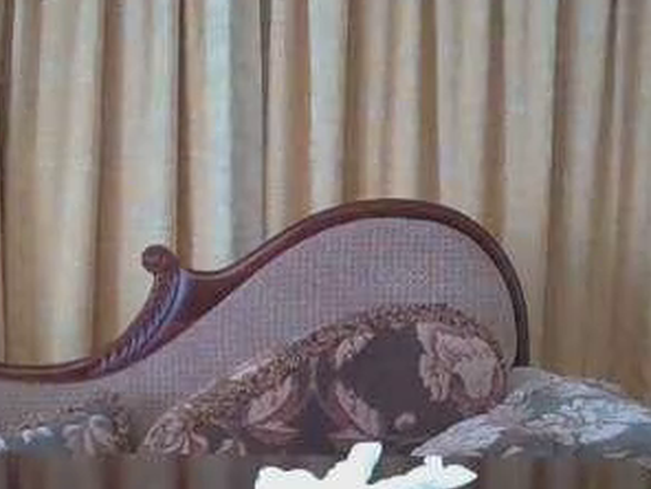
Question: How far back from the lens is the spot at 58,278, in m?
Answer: 2.356

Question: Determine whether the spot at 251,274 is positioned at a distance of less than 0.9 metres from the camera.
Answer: no

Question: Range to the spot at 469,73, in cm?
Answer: 249.2

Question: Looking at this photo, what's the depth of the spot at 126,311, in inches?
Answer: 93.4

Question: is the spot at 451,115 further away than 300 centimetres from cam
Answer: no

